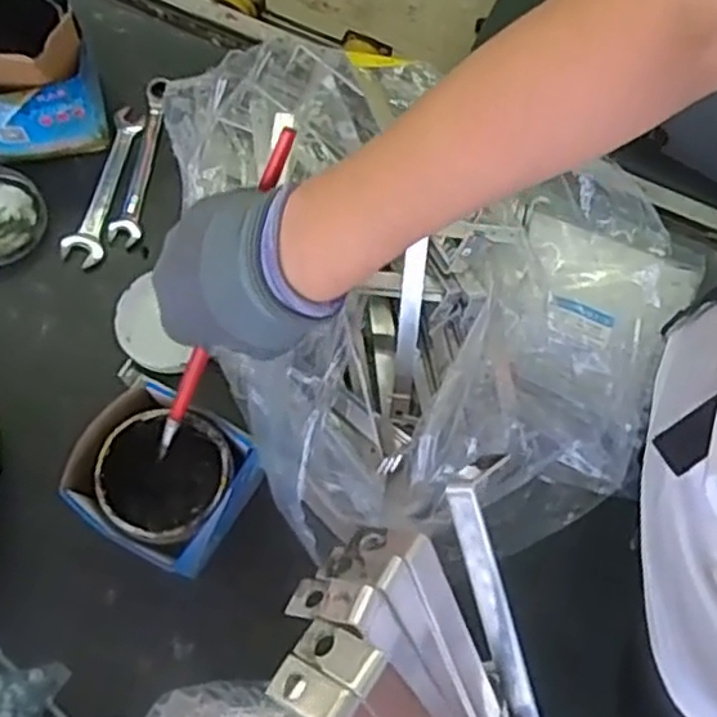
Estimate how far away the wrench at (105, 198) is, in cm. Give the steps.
Edge pixels: (129, 110), (62, 260)
Real span across the view ≈ 14.7 cm
Span in the image = √((129 − 62)² + (260 − 110)²) = 164 px
Focal length ≈ 800 px
Distance = focal length × real span ÷ span in the image = 800 × 14.7 ÷ 164 = 71.7 cm
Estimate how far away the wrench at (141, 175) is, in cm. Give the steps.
Edge pixels: (157, 79), (123, 247)
Real span across the view ≈ 15.6 cm
Span in the image = √((157 − 123)² + (247 − 79)²) = 171 px
Distance = focal length × real span ÷ span in the image = 800 × 15.6 ÷ 171 = 73.0 cm
